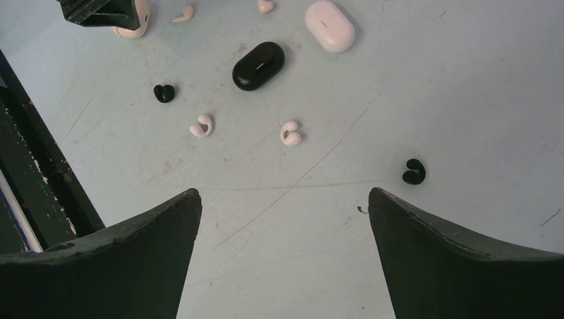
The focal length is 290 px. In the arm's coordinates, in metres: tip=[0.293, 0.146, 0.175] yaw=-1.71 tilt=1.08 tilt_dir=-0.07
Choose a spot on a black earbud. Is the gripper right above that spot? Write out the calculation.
Black earbud: at (414, 176)
Going straight down, the gripper lands at: (306, 204)
Error right in the image ≈ 0.110 m
Error up in the image ≈ 0.027 m
Image right, in the arm's axes = (cos(yaw), sin(yaw)) = (cos(-1.71), sin(-1.71)) = (-0.139, -0.990)
Image up, in the arm's axes = (-sin(yaw), cos(yaw)) = (0.990, -0.139)
Move = error right · image right + error up · image up = 0.110 · (-0.139, -0.990) + 0.027 · (0.990, -0.139) = (0.011, -0.113) m
Goal = tip + move = (0.293, 0.146) + (0.011, -0.113) = (0.304, 0.033) m
Length of the move = √(0.011² + (-0.113)²) = 0.114 m
Lined up (within 0.02 m)? 0.114 ≥ 0.02, so no
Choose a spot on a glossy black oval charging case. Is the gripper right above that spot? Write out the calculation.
Glossy black oval charging case: at (257, 66)
Going straight down, the gripper lands at: (306, 204)
Error right in the image ≈ -0.050 m
Error up in the image ≈ 0.153 m
Image right, in the arm's axes = (cos(yaw), sin(yaw)) = (cos(-1.71), sin(-1.71)) = (-0.139, -0.990)
Image up, in the arm's axes = (-sin(yaw), cos(yaw)) = (0.990, -0.139)
Move = error right · image right + error up · image up = -0.050 · (-0.139, -0.990) + 0.153 · (0.990, -0.139) = (0.158, 0.028) m
Goal = tip + move = (0.293, 0.146) + (0.158, 0.028) = (0.451, 0.174) m
Length of the move = √(0.158² + 0.028²) = 0.160 m
Lined up (within 0.02 m)? 0.160 ≥ 0.02, so no
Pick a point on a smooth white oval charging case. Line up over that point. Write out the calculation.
Smooth white oval charging case: at (330, 26)
Going straight down, the gripper lands at: (306, 204)
Error right in the image ≈ 0.032 m
Error up in the image ≈ 0.194 m
Image right, in the arm's axes = (cos(yaw), sin(yaw)) = (cos(-1.71), sin(-1.71)) = (-0.139, -0.990)
Image up, in the arm's axes = (-sin(yaw), cos(yaw)) = (0.990, -0.139)
Move = error right · image right + error up · image up = 0.032 · (-0.139, -0.990) + 0.194 · (0.990, -0.139) = (0.188, -0.059) m
Goal = tip + move = (0.293, 0.146) + (0.188, -0.059) = (0.481, 0.087) m
Length of the move = √(0.188² + (-0.059)²) = 0.197 m
Already lined up (within 0.02 m)? 0.197 ≥ 0.02, so no
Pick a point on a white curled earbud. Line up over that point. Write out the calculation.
White curled earbud: at (187, 16)
Going straight down, the gripper lands at: (306, 204)
Error right in the image ≈ -0.147 m
Error up in the image ≈ 0.242 m
Image right, in the arm's axes = (cos(yaw), sin(yaw)) = (cos(-1.71), sin(-1.71)) = (-0.139, -0.990)
Image up, in the arm's axes = (-sin(yaw), cos(yaw)) = (0.990, -0.139)
Move = error right · image right + error up · image up = -0.147 · (-0.139, -0.990) + 0.242 · (0.990, -0.139) = (0.260, 0.112) m
Goal = tip + move = (0.293, 0.146) + (0.260, 0.112) = (0.553, 0.258) m
Length of the move = √(0.260² + 0.112²) = 0.283 m
Already lined up (within 0.02 m)? 0.283 ≥ 0.02, so no
